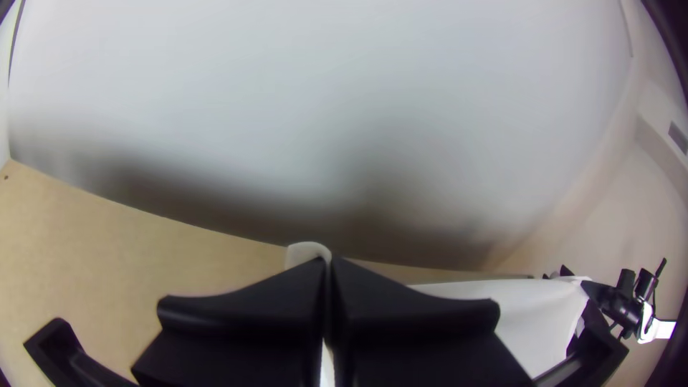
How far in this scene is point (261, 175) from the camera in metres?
0.390

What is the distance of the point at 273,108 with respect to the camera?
32.3 centimetres

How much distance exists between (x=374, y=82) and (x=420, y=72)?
0.238 feet

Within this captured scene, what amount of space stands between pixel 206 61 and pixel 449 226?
591 mm

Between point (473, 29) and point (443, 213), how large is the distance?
0.386 m

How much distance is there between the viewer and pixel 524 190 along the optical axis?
51.4 cm

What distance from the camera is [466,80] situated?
317 millimetres

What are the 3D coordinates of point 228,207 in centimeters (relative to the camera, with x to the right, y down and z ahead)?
(-17.5, 1.6, 41.6)

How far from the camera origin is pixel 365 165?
400 mm

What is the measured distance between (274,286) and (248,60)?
1.004ft

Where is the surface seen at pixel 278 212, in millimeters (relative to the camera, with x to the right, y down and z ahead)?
(-87, 25, 440)

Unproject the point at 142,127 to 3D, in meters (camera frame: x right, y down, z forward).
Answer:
(-0.294, -0.113, 0.302)

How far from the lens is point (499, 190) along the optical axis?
1.626 ft

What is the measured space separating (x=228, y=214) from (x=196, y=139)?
0.503 ft

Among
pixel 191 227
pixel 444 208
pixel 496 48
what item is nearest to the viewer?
pixel 191 227

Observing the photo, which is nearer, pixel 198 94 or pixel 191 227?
pixel 191 227

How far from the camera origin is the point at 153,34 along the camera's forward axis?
219 mm

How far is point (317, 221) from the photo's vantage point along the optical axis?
1.529 feet

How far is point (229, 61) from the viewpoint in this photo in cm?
27.1

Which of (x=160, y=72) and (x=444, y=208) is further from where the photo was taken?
(x=444, y=208)

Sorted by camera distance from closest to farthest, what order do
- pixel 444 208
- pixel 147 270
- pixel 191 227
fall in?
pixel 147 270 < pixel 191 227 < pixel 444 208

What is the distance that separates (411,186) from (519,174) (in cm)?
32.3

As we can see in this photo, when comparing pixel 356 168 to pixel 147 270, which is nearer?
pixel 147 270
